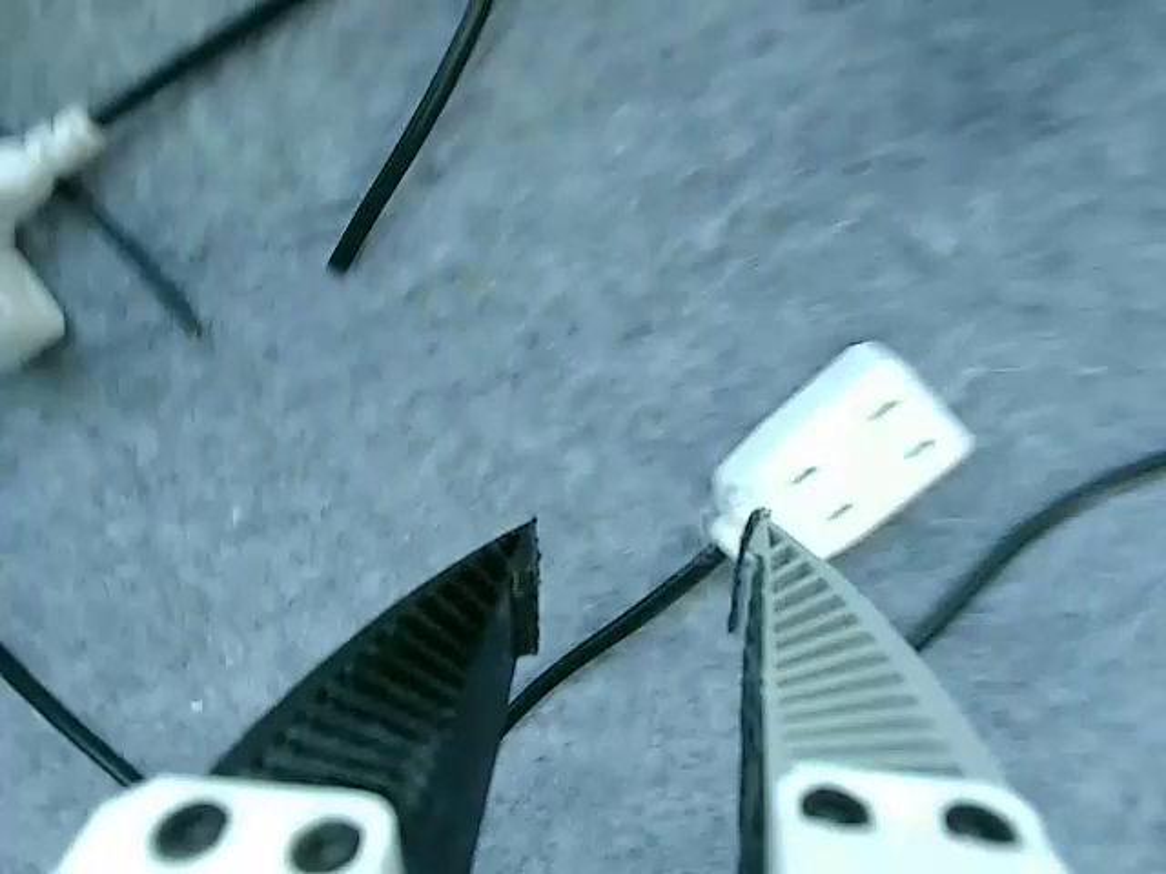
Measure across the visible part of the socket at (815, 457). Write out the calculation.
Actual size ≈ 3.4 cm
Edge pixels: (775, 410), (876, 527)
Size in the image = √((876 - 775)² + (527 - 410)²) = 155 px
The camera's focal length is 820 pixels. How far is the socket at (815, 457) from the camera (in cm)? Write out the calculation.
Distance = focal length × actual size / size in the image = 820 × 3.4 / 155 = 18.0 cm
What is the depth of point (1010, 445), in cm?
19.1
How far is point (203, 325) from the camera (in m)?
0.20
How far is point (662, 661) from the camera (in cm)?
21.4
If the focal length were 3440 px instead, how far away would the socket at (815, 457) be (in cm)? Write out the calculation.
Distance = focal length × actual size / size in the image = 3440 × 3.4 / 155 = 75.5 cm
